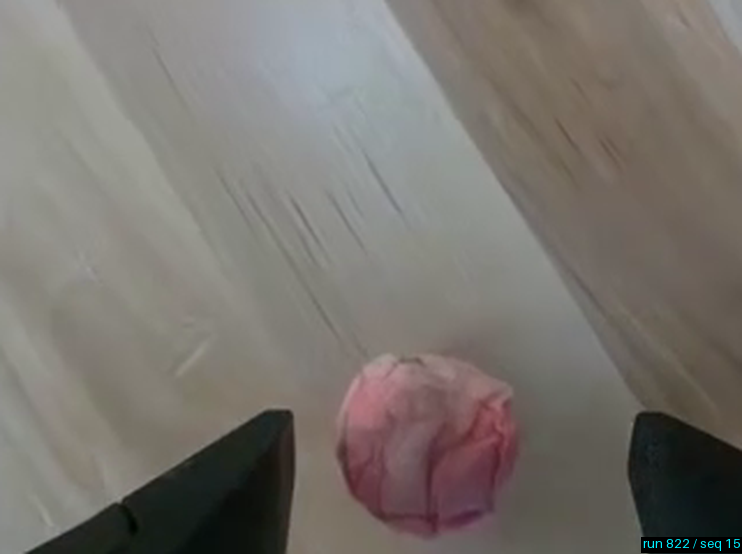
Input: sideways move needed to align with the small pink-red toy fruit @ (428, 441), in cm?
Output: 0.8 cm to the left to line up with the small pink-red toy fruit @ (428, 441).
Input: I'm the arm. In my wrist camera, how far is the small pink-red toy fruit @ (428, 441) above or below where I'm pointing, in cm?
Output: Just 0.6 cm up.
